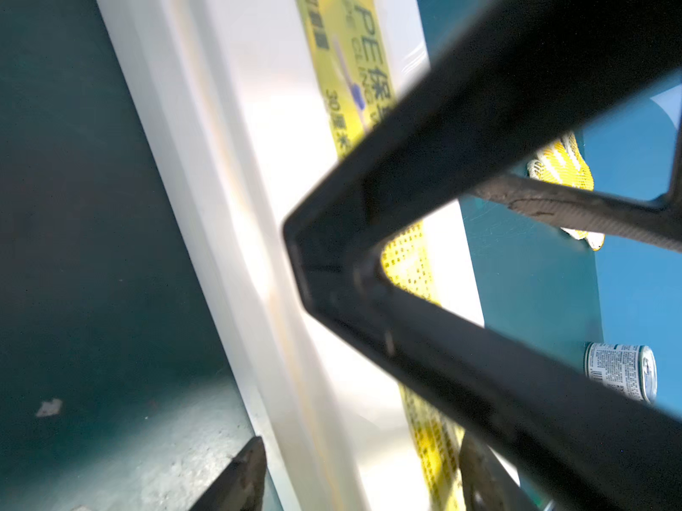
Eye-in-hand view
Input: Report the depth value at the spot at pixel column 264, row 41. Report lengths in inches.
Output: ~2.7 in.
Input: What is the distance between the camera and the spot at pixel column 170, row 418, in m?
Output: ~0.128 m.
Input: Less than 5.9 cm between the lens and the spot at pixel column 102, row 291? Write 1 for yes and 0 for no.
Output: 0
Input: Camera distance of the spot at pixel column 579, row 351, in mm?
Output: ~366 mm.
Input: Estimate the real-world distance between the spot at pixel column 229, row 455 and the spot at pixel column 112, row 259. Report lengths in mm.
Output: ~98 mm.
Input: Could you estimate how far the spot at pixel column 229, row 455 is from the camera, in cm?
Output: ~13.8 cm.
